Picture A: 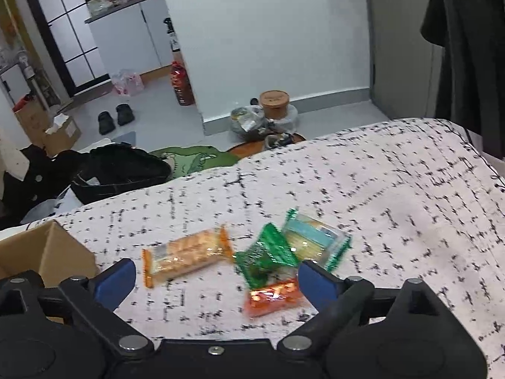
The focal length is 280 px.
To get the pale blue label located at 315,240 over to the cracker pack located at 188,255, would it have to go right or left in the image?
Left.
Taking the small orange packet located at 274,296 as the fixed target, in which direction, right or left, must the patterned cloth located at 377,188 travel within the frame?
Left.
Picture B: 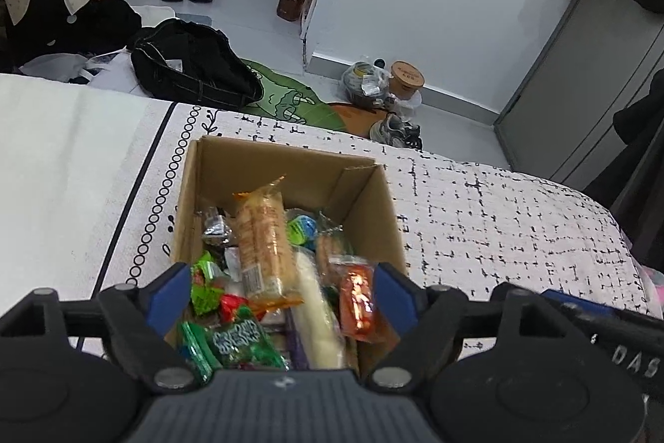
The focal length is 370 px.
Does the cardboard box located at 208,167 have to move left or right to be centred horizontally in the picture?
Right.
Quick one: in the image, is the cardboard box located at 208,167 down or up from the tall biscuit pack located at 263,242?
Up.
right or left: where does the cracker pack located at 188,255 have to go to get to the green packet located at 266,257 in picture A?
Right.
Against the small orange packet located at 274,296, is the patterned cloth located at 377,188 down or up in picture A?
Up.
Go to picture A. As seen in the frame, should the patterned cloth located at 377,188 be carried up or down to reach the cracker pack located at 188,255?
Down.
